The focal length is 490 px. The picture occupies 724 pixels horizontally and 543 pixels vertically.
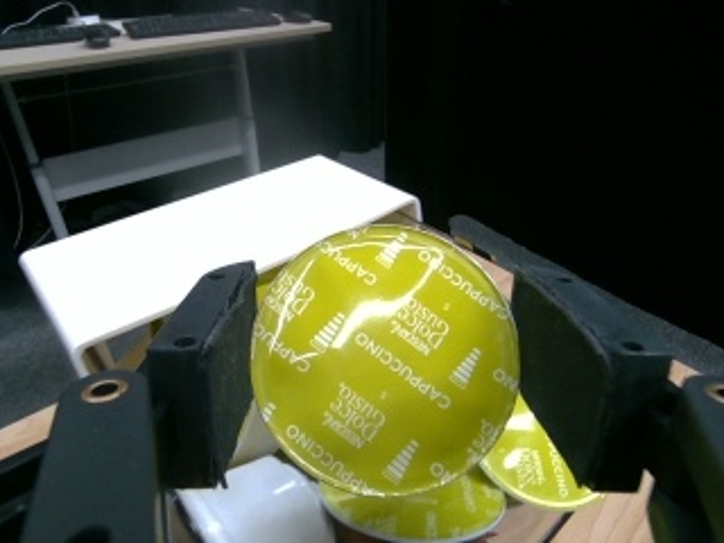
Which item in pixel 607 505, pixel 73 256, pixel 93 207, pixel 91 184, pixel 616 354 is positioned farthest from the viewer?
pixel 93 207

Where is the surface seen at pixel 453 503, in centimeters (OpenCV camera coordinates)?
(2.4, 6.2, 13.3)

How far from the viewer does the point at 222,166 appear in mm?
2091

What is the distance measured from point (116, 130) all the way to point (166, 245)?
1.786 meters

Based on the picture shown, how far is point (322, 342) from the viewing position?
3.33 inches

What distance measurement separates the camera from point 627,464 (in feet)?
0.243

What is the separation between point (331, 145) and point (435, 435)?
7.871 ft

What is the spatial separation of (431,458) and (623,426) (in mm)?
30

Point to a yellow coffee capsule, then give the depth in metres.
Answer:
(388,340), 0.084 metres

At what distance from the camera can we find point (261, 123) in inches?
82.20

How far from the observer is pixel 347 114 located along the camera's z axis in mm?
2357

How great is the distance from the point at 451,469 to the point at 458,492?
6.2 centimetres

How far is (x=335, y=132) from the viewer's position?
7.769 ft

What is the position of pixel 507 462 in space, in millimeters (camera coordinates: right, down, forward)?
(43, 56, 147)

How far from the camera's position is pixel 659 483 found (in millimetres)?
70

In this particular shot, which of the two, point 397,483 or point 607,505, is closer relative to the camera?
point 397,483

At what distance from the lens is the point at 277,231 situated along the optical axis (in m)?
0.179

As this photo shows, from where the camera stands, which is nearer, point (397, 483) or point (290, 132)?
point (397, 483)
